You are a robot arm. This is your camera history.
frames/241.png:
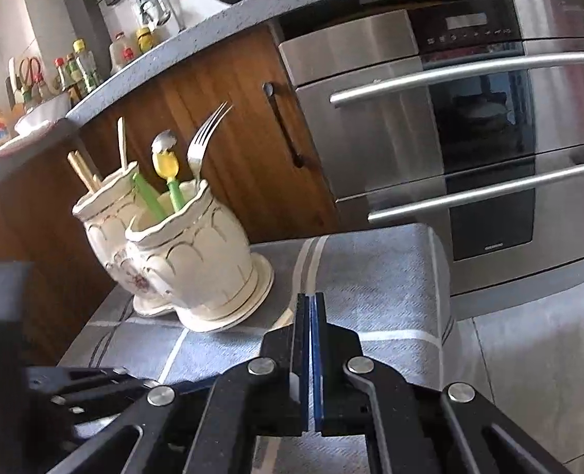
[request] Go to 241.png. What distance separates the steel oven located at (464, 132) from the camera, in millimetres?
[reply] 448
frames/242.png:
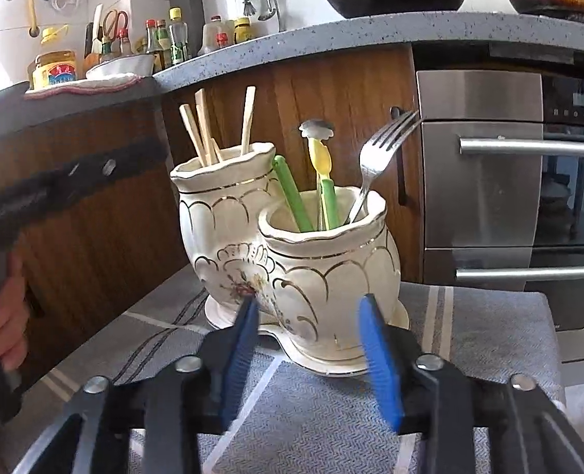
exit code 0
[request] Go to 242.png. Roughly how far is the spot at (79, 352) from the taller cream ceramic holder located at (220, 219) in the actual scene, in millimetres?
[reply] 237
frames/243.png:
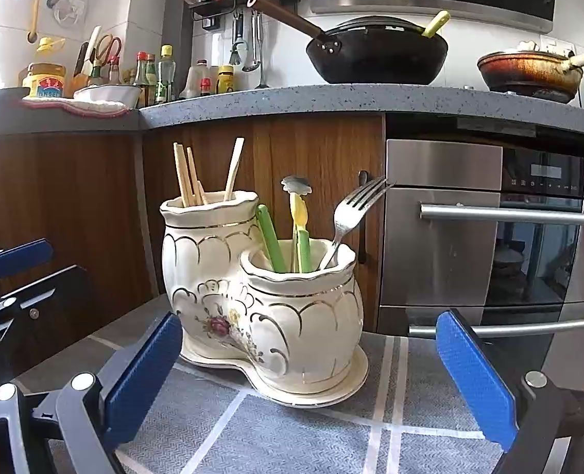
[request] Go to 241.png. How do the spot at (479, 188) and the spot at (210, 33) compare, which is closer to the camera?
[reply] spot at (210, 33)
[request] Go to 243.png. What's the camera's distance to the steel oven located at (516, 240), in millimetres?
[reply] 451
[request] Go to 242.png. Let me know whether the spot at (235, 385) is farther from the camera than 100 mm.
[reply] No
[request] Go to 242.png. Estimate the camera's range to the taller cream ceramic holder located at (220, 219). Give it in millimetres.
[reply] 211
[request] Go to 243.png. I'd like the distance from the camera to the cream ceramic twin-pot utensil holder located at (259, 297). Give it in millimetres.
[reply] 200
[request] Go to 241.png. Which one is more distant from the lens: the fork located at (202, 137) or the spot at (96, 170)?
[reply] spot at (96, 170)
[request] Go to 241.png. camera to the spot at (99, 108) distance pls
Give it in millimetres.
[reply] 485
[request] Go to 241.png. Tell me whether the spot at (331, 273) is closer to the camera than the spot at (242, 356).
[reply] No
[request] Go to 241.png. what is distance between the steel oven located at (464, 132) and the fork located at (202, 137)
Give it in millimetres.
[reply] 425
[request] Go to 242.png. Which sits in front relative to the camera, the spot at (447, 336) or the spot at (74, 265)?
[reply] spot at (447, 336)
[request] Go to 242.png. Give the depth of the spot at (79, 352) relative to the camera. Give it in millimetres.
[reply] 270
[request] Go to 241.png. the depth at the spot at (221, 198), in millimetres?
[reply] 598
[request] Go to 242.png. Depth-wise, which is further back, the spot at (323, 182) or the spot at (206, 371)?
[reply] spot at (323, 182)
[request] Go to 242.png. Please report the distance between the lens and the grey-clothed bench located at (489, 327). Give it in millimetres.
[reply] 215
